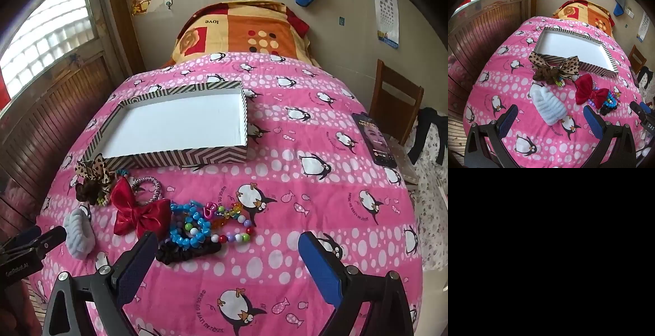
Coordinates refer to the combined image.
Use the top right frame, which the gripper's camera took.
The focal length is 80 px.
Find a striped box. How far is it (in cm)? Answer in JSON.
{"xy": [596, 68], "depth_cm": 23.0}
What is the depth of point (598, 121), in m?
0.068
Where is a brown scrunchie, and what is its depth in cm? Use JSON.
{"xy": [546, 76], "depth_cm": 18.4}
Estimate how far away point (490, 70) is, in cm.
21.3
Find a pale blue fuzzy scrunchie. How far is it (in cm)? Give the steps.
Pixel: (550, 107)
Edges: (536, 109), (555, 96)
Size in pixels = sqrt((555 - 536)**2 + (109 - 96)**2) = 23 px
Actual size ~ 4.6 cm
Depth = focal length * actual size / size in pixels = 80 * 4.6 / 23 = 16.0 cm
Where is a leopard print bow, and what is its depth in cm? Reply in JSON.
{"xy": [570, 66], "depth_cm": 19.8}
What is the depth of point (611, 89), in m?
0.233
